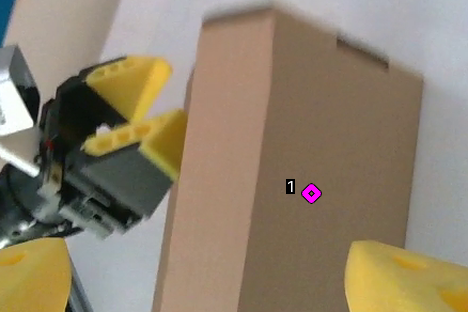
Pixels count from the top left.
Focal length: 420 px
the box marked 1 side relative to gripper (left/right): Right
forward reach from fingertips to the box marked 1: 9.9 centimetres
